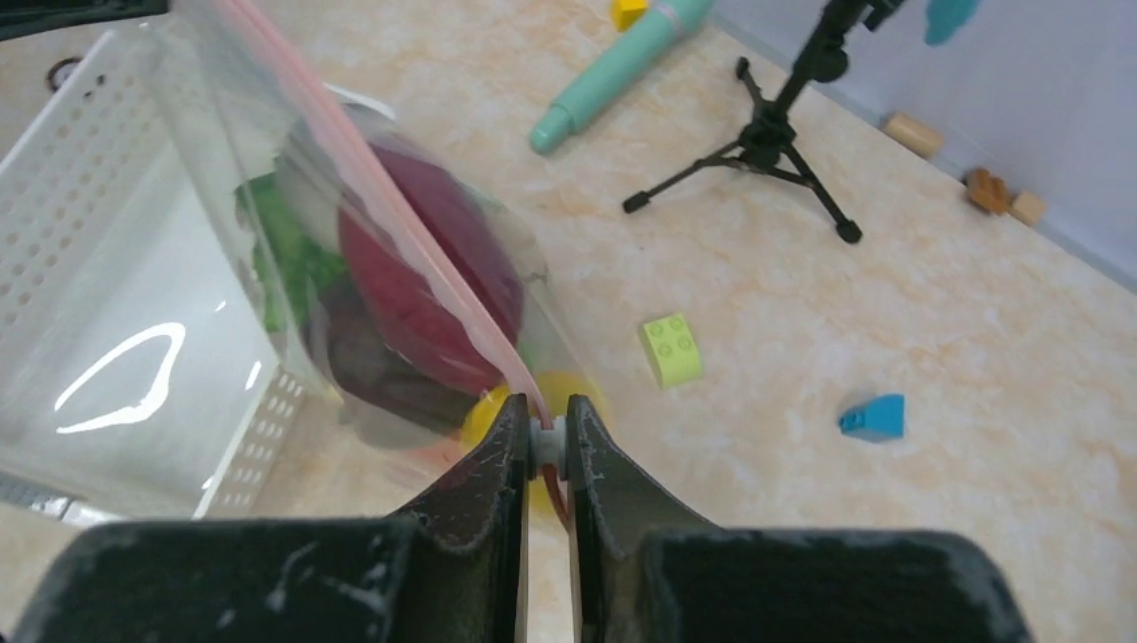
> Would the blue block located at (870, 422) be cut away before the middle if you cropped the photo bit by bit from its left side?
no
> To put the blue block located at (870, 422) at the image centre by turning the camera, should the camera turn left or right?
right
